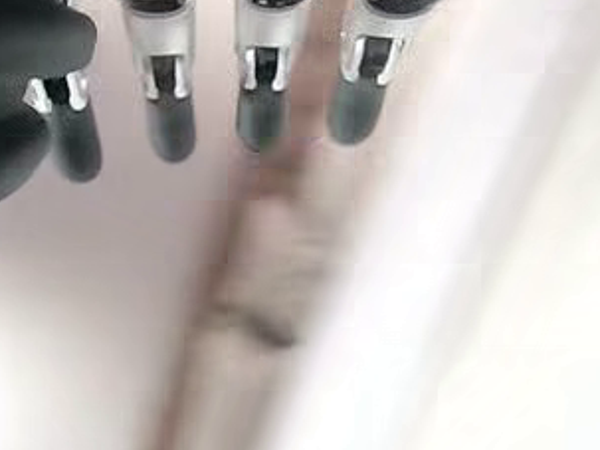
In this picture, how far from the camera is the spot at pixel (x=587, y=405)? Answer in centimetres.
62.1 cm.
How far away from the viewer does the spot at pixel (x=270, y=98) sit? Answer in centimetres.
18.5 cm.
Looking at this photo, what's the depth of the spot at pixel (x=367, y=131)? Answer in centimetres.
18.5 cm.
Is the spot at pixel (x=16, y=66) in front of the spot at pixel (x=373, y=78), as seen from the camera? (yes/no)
Yes.
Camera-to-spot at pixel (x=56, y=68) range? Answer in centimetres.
6.7 cm.
